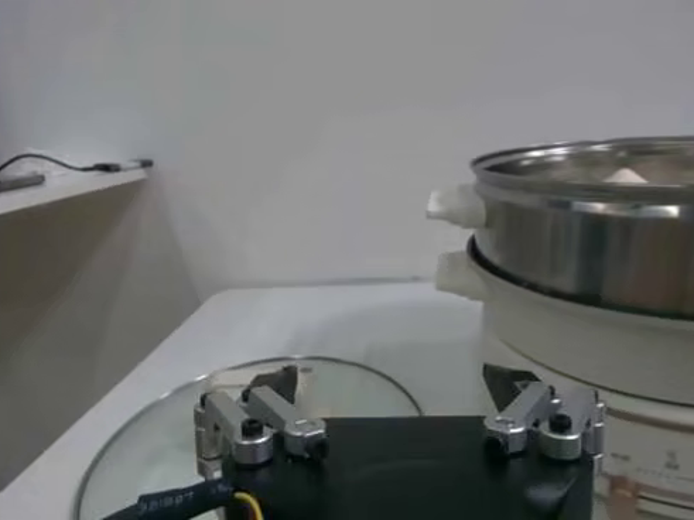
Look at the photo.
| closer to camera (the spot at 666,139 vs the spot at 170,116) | spot at 666,139 |
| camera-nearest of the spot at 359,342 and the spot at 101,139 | spot at 359,342 |
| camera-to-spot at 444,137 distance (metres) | 0.68 |
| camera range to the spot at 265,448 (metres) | 0.16 |
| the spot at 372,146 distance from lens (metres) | 0.70 |
